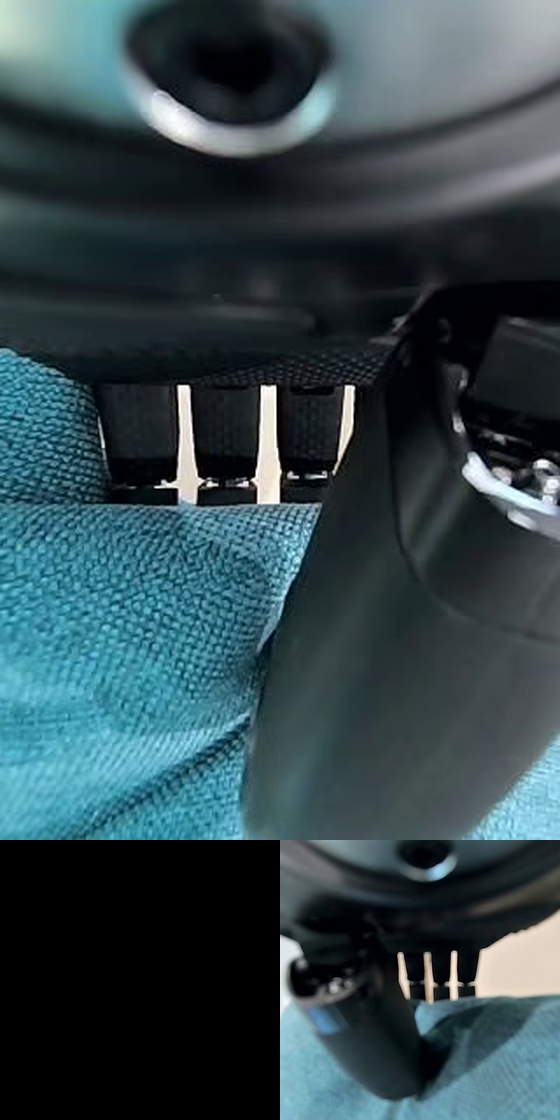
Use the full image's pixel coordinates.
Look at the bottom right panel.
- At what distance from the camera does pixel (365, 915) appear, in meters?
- It's about 0.053 m away.
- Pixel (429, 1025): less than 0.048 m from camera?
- nope
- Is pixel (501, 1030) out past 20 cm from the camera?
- nope
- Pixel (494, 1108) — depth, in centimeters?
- Around 7.2 cm.
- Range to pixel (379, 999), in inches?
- I'd estimate 2.5 in.
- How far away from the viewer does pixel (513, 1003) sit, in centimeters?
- Close to 8.6 cm.
